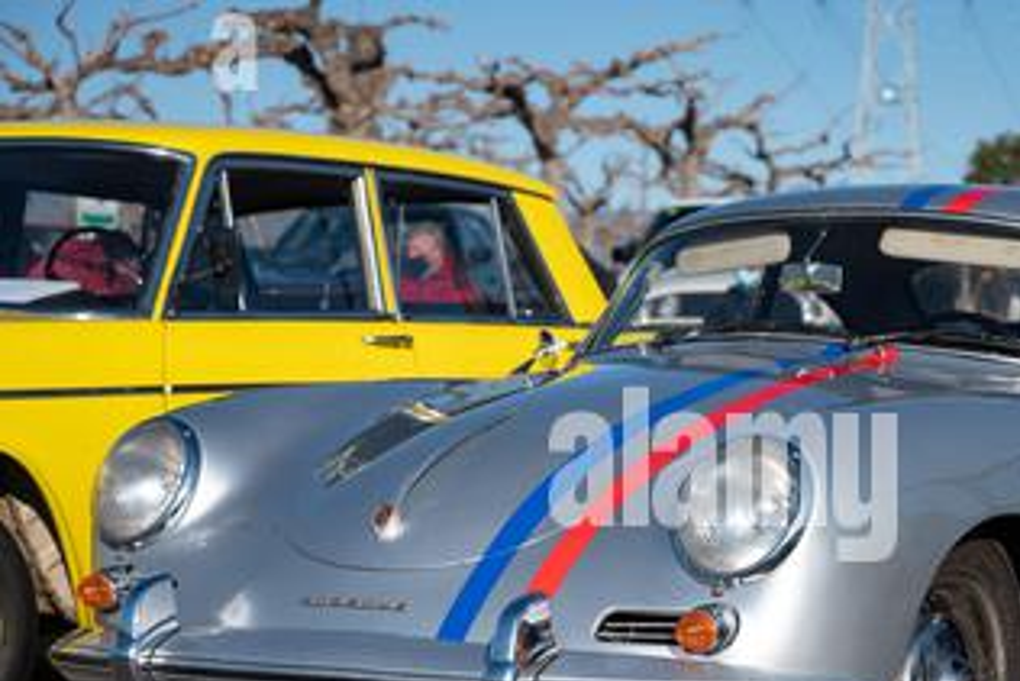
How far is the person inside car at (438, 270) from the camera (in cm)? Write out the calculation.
Opposite edges: (429, 221), (429, 306)
True size ≈ 29.5 cm
Size in the image = 306 - 221 = 85 px
Focal length ≈ 2130 px
Depth = focal length × true size / size in the image = 2130 × 29.5 / 85 = 739.2 cm
